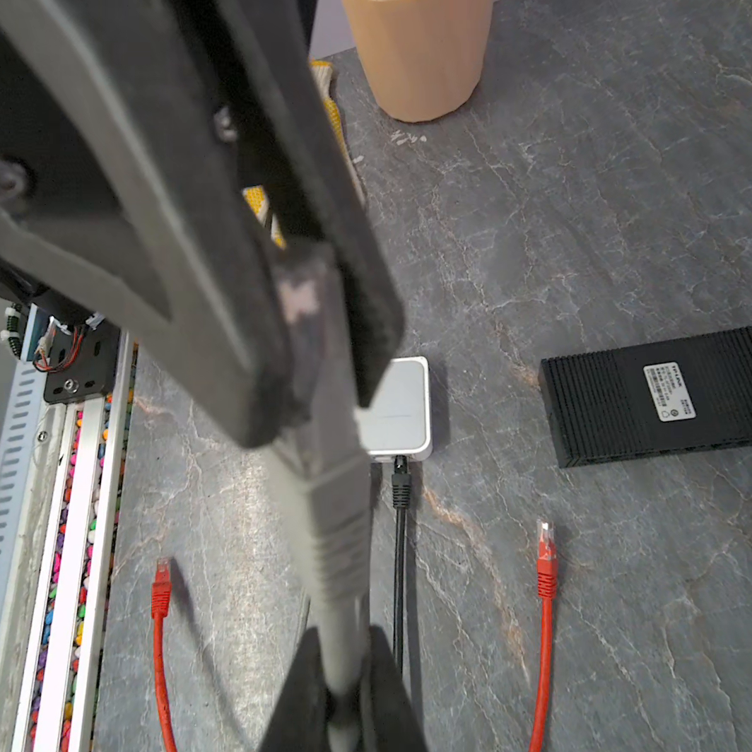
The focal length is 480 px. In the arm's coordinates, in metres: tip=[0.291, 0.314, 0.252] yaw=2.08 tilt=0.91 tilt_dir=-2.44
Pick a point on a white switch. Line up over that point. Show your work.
White switch: at (402, 408)
Spot straight below the gripper: (422, 621)
Gap right in the image ≈ -0.003 m
Gap up in the image ≈ 0.132 m
Image right, in the arm's axes = (cos(yaw), sin(yaw)) = (cos(2.08), sin(2.08)) = (-0.487, 0.873)
Image up, in the arm's axes = (-sin(yaw), cos(yaw)) = (-0.873, -0.487)
Move = gap right × image right + gap up × image up = -0.003 × (-0.487, 0.873) + 0.132 × (-0.873, -0.487) = (-0.114, -0.067) m
New position = tip + move = (0.291, 0.314) + (-0.114, -0.067) = (0.177, 0.247) m
Length of the move = √((-0.114)² + (-0.067)²) = 0.132 m
Already lined up (within 0.02 m)? 0.132 ≥ 0.02, so no
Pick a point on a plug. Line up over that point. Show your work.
Plug: at (324, 503)
Spot straight below the gripper: (422, 621)
Gap right in the image ≈ 0.010 m (measured in the arm's xy plane; from this camera angle, the point appears left of the landing spot)
Gap up in the image ≈ 0.018 m
Image right, in the arm's axes = (cos(yaw), sin(yaw)) = (cos(2.08), sin(2.08)) = (-0.487, 0.873)
Image up, in the arm's axes = (-sin(yaw), cos(yaw)) = (-0.873, -0.487)
Move = gap right × image right + gap up × image up = 0.010 × (-0.487, 0.873) + 0.018 × (-0.873, -0.487) = (-0.021, 0.000) m
New position = tip + move = (0.291, 0.314) + (-0.021, 0.000) = (0.270, 0.314) m
Length of the move = √((-0.021)² + 0.000²) = 0.021 m
Already lined up (within 0.02 m)? 0.021 ≥ 0.02, so no
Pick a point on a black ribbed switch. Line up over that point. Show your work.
Black ribbed switch: at (681, 394)
Spot straight below the gripper: (422, 621)
Gap right in the image ≈ 0.173 m
Gap up in the image ≈ 0.121 m
Image right, in the arm's axes = (cos(yaw), sin(yaw)) = (cos(2.08), sin(2.08)) = (-0.487, 0.873)
Image up, in the arm's axes = (-sin(yaw), cos(yaw)) = (-0.873, -0.487)
Move = gap right × image right + gap up × image up = 0.173 × (-0.487, 0.873) + 0.121 × (-0.873, -0.487) = (-0.190, 0.092) m
New position = tip + move = (0.291, 0.314) + (-0.190, 0.092) = (0.101, 0.406) m
Length of the move = √((-0.190)² + 0.092²) = 0.211 m
Already lined up (within 0.02 m)? 0.211 ≥ 0.02, so no
